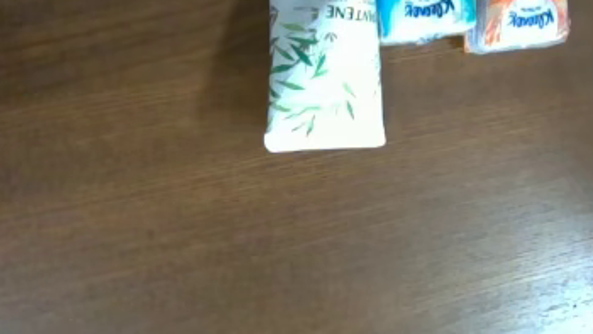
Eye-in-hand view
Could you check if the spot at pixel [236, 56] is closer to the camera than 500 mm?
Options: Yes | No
Yes
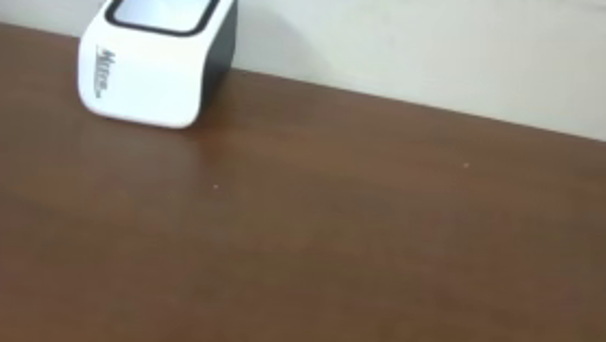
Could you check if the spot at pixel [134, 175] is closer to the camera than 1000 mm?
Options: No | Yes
Yes
